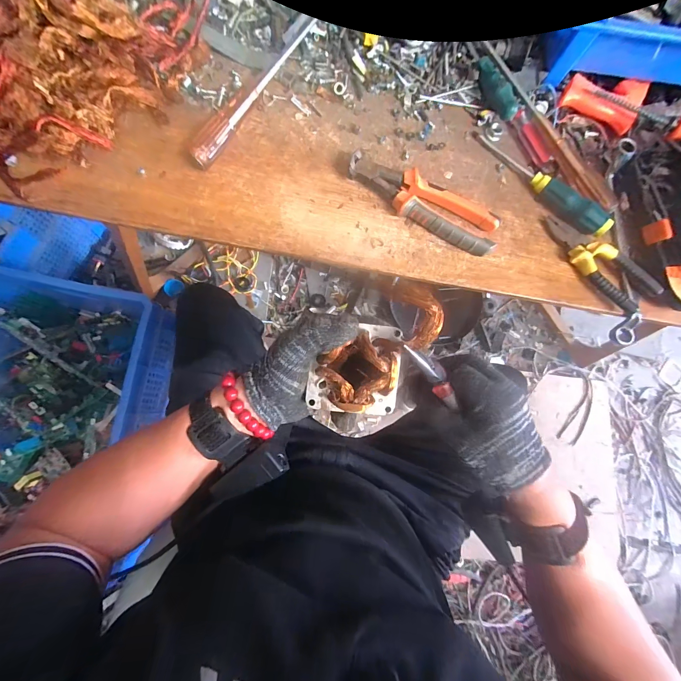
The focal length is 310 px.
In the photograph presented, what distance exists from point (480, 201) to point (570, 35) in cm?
21.4

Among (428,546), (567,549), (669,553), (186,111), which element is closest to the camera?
(567,549)

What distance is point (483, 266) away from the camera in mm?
390

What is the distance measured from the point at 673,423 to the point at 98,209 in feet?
6.129

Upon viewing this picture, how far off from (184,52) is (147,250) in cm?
80.8

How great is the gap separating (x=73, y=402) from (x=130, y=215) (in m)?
0.583

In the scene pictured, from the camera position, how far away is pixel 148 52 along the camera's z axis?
35.4cm

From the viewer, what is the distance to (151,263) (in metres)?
1.030

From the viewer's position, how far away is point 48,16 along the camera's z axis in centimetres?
30.9

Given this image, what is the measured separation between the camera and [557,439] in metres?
1.106

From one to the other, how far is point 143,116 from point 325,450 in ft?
1.521

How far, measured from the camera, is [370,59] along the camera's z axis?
41.3cm

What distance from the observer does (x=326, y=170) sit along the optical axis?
0.386 metres

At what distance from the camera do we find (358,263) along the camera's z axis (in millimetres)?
371

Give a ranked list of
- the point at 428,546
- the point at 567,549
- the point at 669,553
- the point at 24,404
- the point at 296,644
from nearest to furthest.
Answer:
the point at 296,644, the point at 567,549, the point at 428,546, the point at 24,404, the point at 669,553

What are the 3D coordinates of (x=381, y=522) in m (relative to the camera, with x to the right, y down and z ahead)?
(0.042, 0.185, 0.319)

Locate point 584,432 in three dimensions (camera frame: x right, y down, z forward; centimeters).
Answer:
(86.7, 32.8, 111.5)

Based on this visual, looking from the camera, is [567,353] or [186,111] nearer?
[186,111]

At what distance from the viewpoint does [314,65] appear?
405 mm

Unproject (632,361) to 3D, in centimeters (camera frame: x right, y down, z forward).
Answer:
(115.2, 8.3, 123.7)

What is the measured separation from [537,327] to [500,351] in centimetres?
18.3

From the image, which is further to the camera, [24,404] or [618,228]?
[24,404]

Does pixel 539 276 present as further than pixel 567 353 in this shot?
No
